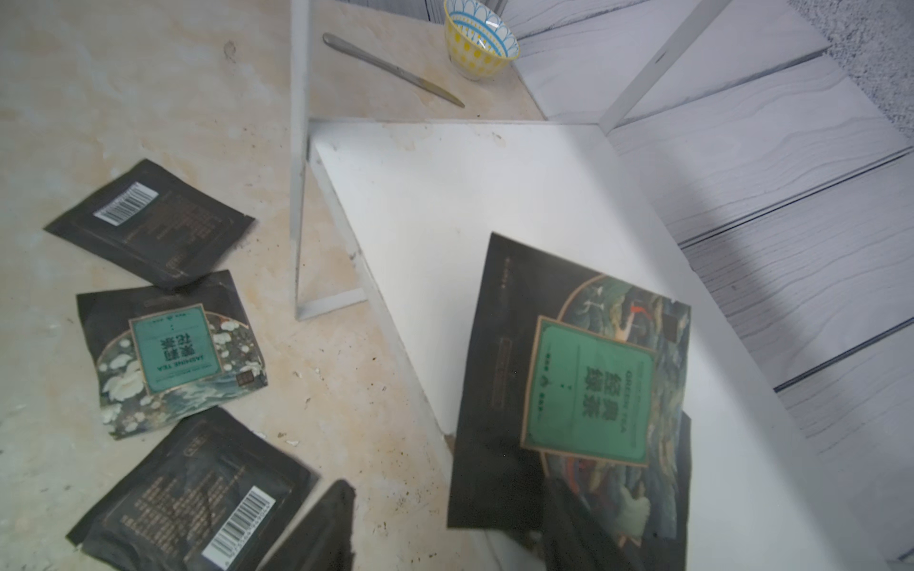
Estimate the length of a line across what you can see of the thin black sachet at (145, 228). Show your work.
Real span ≈ 7.8 cm
Endpoints: (124, 268), (175, 177)
Span in the image = √((175 − 124)² + (268 − 177)²) = 104 px
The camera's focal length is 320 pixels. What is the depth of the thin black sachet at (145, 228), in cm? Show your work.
Depth = focal length × real span ÷ span in the image = 320 × 7.8 ÷ 104 = 24.0 cm
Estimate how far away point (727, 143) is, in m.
0.388
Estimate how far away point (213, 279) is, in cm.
23.1
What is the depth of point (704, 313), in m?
0.179
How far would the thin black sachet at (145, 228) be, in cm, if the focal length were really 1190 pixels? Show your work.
Depth = focal length × real span ÷ span in the image = 1190 × 7.8 ÷ 104 = 89.2 cm
